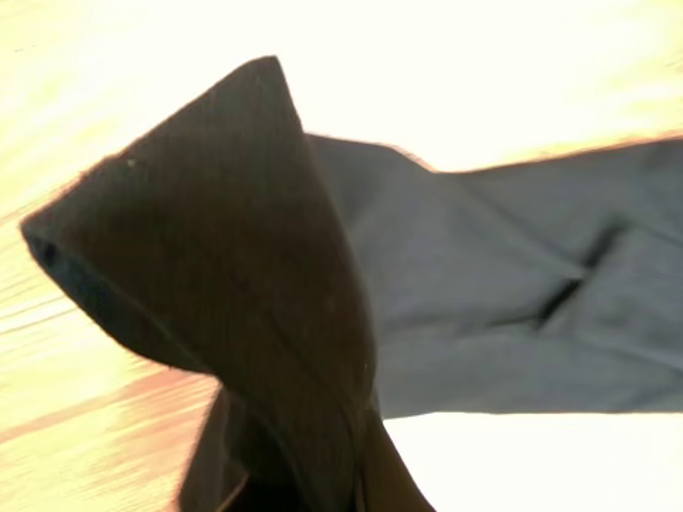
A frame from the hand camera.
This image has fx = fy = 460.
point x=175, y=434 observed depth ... 30 centimetres
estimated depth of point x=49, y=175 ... 27 centimetres
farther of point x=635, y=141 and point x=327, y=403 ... Point x=635, y=141
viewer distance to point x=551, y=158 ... 31 centimetres
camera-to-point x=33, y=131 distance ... 27 centimetres
